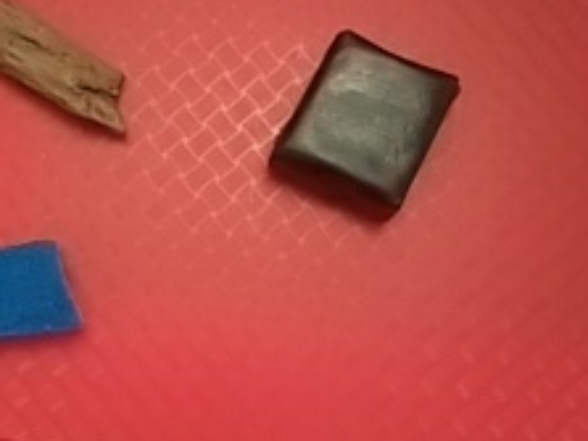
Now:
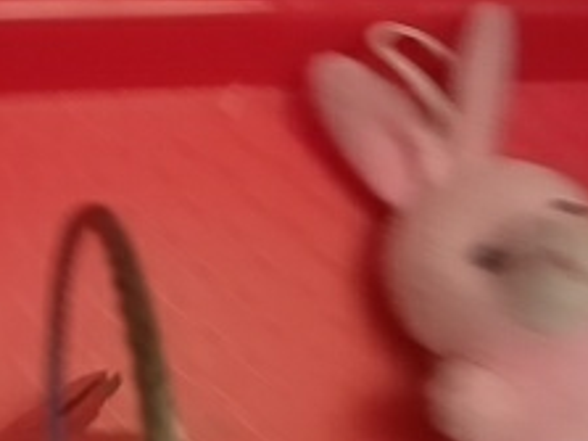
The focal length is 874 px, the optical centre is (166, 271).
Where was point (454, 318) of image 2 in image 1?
out of view
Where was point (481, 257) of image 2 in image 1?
out of view
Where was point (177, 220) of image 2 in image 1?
out of view
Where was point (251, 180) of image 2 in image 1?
out of view
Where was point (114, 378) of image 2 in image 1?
out of view
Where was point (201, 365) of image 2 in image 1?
out of view
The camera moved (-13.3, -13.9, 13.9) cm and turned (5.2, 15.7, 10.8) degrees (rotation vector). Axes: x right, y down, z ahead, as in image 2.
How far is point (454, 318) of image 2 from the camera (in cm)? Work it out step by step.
Same point in image 1: out of view, so can't triangulate
Estimated depth ≈ 14.9 cm
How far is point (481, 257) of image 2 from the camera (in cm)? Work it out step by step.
Same point in image 1: out of view, so can't triangulate
Estimated depth ≈ 14.8 cm
